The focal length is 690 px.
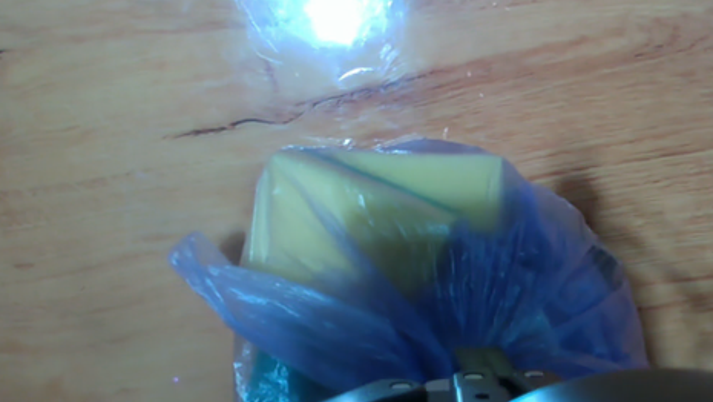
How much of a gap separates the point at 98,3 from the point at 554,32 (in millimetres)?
265

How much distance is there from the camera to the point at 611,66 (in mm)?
412

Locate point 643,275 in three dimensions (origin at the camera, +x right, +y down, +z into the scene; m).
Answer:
(0.179, 0.046, 0.433)

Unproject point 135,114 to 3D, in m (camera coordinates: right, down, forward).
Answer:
(-0.131, -0.051, 0.412)

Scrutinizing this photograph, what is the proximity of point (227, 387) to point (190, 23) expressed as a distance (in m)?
0.224

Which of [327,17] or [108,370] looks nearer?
[327,17]

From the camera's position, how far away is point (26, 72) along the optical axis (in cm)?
40.8

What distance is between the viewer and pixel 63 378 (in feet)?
1.434

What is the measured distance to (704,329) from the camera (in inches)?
17.31

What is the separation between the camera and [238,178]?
1.377 ft

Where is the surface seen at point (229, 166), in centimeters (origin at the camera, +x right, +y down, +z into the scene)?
(-7.7, -2.1, 41.8)

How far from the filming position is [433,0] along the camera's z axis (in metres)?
0.405

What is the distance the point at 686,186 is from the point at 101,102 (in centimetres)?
35.5

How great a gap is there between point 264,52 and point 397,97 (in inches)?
3.26

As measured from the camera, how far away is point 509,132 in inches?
16.45

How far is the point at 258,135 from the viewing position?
415 mm

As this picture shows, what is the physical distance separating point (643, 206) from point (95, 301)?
34.2 centimetres

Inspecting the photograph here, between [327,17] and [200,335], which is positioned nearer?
[327,17]

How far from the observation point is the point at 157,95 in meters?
0.411

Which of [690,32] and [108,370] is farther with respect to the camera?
[108,370]

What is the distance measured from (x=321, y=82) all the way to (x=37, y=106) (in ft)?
0.548
